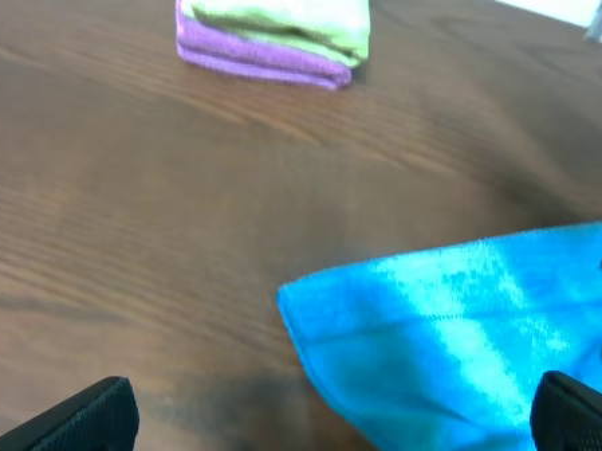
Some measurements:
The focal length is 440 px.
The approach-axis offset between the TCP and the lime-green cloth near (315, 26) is 32 cm.
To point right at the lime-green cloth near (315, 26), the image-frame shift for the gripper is up.
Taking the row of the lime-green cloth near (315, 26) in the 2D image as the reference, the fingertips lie below it.
